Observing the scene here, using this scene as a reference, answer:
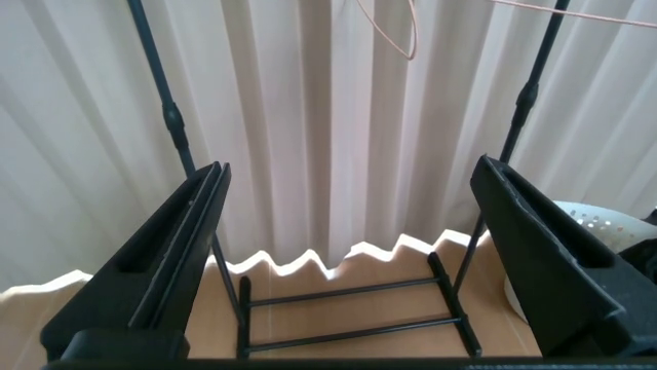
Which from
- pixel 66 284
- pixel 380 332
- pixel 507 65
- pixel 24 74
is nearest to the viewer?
pixel 24 74

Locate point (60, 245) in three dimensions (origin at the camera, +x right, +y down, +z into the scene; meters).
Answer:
(-0.947, 0.223, 1.205)

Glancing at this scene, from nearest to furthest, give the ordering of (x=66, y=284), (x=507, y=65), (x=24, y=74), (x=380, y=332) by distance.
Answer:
(x=24, y=74)
(x=507, y=65)
(x=380, y=332)
(x=66, y=284)

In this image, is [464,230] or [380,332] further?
[464,230]

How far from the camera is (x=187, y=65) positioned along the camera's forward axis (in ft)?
2.702

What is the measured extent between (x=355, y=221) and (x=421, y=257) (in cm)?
34.3

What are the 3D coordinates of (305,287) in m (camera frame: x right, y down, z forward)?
(-0.075, 0.403, 1.309)

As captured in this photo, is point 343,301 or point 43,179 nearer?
point 43,179

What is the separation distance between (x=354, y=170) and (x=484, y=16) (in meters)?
0.554

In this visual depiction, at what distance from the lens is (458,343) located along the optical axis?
1121mm

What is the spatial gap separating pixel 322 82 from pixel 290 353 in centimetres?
86.1

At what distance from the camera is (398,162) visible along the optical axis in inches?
42.51

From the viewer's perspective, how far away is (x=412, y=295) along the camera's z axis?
1.265 meters

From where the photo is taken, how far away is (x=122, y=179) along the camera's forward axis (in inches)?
41.35

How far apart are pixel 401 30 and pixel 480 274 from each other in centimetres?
98.5

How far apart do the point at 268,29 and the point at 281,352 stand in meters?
0.971

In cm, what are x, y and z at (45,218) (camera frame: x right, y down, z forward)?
(-92.3, 11.8, 111.4)

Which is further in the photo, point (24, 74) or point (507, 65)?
point (507, 65)

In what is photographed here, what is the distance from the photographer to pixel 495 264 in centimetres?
135.6

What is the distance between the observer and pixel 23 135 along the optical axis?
36.22 inches

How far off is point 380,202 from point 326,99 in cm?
49.5

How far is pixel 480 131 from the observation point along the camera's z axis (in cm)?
114.3

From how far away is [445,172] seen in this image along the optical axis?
1.151 meters
